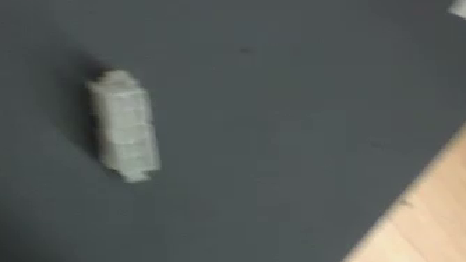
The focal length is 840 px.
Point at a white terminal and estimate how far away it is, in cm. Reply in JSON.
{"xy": [126, 135], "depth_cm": 23.6}
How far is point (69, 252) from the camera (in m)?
0.258
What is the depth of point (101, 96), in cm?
23.8
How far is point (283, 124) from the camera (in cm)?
27.1
